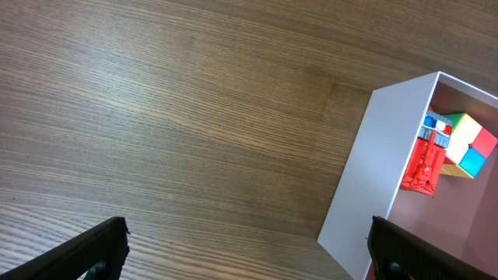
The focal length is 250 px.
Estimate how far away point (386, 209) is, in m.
0.204
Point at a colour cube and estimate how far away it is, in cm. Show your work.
Position in the image: (472, 142)
Opposite edges: (468, 177), (471, 118)
Size in pixels = sqrt((471 - 468)^2 + (177 - 118)^2) = 59 px
Real size ≈ 6.1 cm
Depth = focal length * real size / size in pixels = 250 * 6.1 / 59 = 25.8 cm
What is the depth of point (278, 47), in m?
0.285
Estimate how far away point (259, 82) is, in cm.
28.3
